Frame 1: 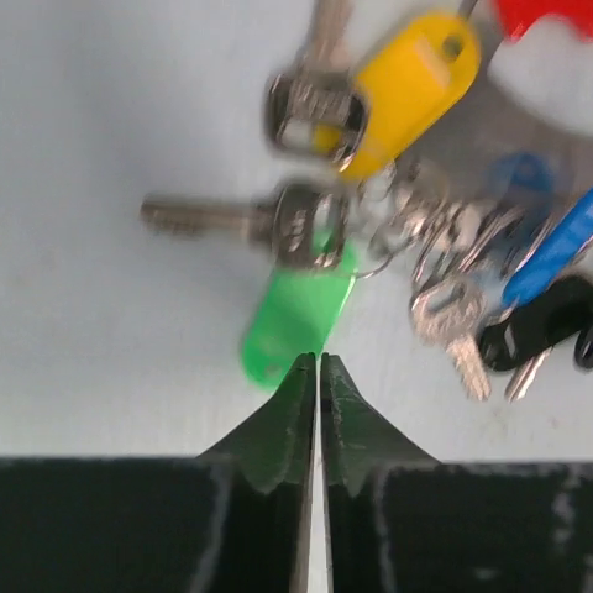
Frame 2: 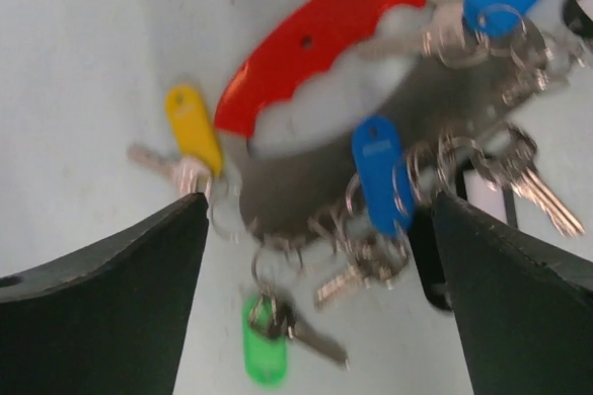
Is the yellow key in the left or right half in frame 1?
right

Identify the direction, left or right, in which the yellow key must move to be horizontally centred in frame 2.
right

